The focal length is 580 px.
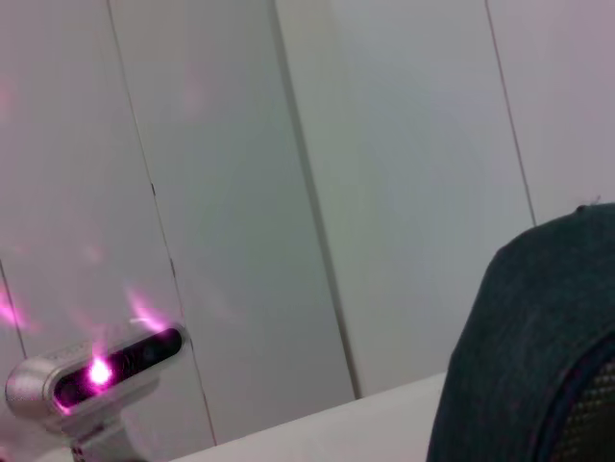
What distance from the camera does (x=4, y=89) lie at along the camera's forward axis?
1.31 m

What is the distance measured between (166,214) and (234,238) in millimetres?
171

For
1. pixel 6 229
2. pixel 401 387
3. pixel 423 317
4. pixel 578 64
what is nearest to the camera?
pixel 578 64

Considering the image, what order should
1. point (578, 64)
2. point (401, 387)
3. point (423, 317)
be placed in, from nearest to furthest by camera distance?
point (578, 64)
point (401, 387)
point (423, 317)

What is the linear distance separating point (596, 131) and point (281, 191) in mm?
955

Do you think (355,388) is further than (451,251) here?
Yes

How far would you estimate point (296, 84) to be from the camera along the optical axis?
54.82 inches

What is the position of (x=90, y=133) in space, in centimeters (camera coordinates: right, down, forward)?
(-51.4, -23.1, 135.0)

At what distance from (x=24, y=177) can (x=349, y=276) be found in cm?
76.8

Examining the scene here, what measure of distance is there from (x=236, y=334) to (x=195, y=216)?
30.6cm

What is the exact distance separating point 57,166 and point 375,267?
2.482 feet

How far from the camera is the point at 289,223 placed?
145.6 cm

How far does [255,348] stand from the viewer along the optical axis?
1.44 m

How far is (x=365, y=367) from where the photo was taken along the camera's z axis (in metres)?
1.41

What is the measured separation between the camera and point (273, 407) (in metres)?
1.45

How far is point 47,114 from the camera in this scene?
1.33m

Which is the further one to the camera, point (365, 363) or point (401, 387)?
point (365, 363)

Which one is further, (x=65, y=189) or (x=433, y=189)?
(x=65, y=189)

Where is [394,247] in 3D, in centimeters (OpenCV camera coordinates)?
(14.8, 2.6, 106.8)

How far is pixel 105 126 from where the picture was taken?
135.7 centimetres

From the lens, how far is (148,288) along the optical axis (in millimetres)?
1379

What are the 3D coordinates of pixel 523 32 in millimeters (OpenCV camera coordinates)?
(222, -213, 622)

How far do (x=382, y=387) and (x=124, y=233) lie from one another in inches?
27.39
